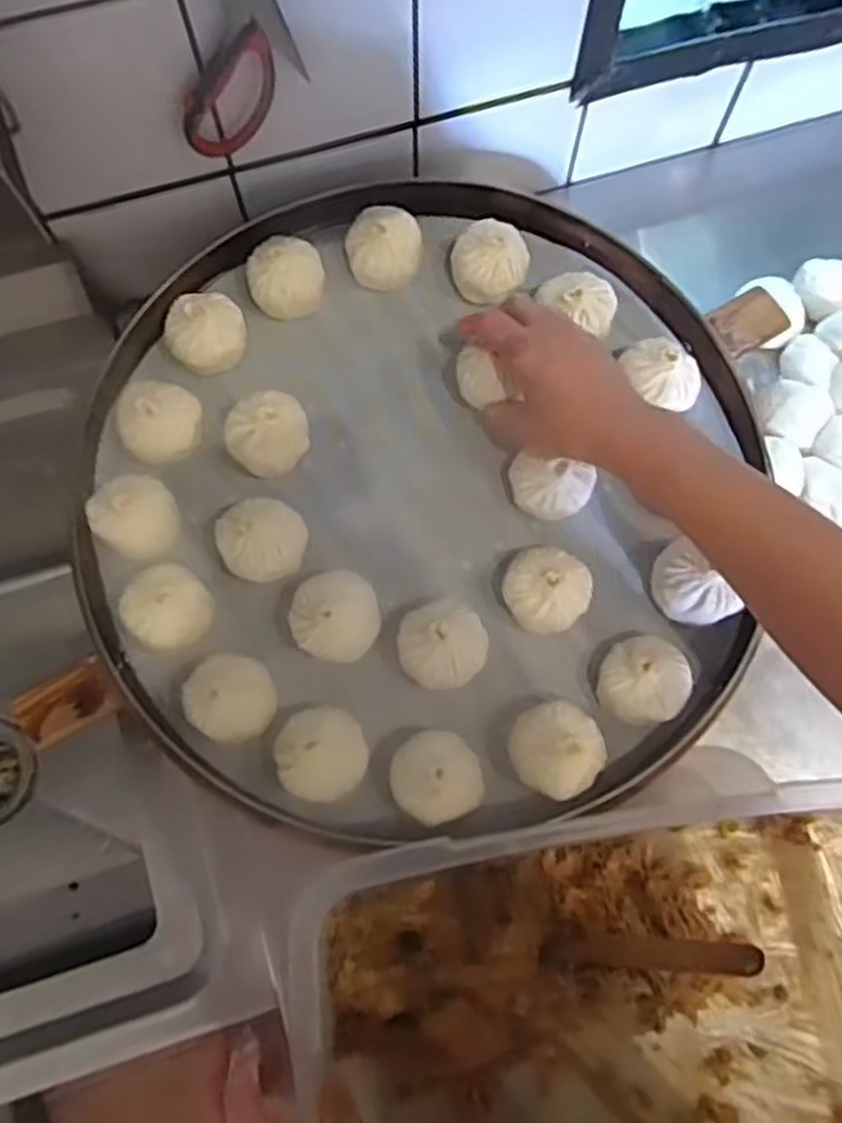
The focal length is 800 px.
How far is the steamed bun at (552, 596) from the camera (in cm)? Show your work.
Endpoints: (500, 590), (593, 590)
True size ~ 6.5 cm
Apparent size = 593 - 500 = 93 px
Depth = focal length * true size / apparent size = 800 * 6.5 / 93 = 55.9 cm
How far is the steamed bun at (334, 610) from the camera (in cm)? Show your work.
Endpoints: (339, 569), (339, 663)
True size ~ 6.6 cm
Apparent size = 663 - 569 = 94 px
Depth = focal length * true size / apparent size = 800 * 6.6 / 94 = 56.2 cm
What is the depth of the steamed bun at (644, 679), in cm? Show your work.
Endpoints: (597, 679), (693, 679)
True size ~ 6.5 cm
Apparent size = 693 - 597 = 96 px
Depth = focal length * true size / apparent size = 800 * 6.5 / 96 = 54.2 cm
